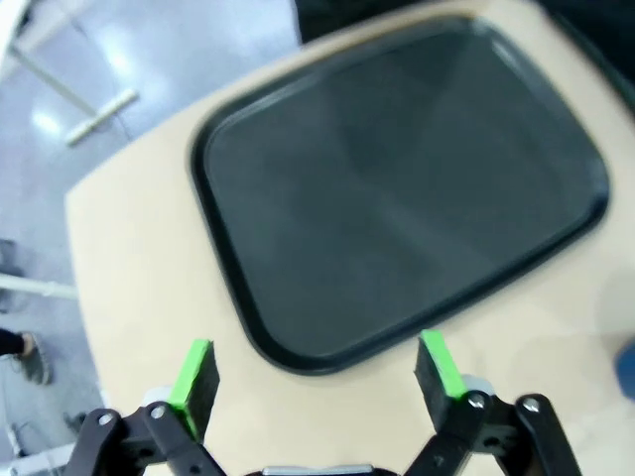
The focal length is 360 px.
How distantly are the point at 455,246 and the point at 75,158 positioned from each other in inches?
76.13

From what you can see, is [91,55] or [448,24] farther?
[91,55]

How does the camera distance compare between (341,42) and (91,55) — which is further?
(91,55)

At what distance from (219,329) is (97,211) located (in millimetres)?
197

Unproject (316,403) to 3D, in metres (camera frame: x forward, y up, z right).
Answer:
(0.258, -0.122, -0.001)

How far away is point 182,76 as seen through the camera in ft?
4.94

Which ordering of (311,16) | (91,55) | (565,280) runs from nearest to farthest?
(565,280), (311,16), (91,55)

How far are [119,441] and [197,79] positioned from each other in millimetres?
1692

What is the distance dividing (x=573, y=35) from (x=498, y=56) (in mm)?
123

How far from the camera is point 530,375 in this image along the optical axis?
23.2cm

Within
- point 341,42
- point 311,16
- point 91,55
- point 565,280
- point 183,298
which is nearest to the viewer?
point 565,280

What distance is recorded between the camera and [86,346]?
51.01 inches

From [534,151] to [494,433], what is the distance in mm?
267

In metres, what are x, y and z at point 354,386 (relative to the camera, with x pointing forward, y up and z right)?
(0.256, -0.108, 0.028)

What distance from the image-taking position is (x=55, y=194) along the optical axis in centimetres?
152.6

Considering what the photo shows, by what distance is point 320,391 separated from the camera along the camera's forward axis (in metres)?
0.26

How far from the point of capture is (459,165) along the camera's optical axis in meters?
0.28

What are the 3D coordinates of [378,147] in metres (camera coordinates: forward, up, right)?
(0.294, 0.082, 0.052)

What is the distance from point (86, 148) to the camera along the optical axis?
1546 mm

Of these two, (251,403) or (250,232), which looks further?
(250,232)

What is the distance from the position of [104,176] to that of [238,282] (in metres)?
0.21

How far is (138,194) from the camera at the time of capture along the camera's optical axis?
1.087ft

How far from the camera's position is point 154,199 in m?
0.33
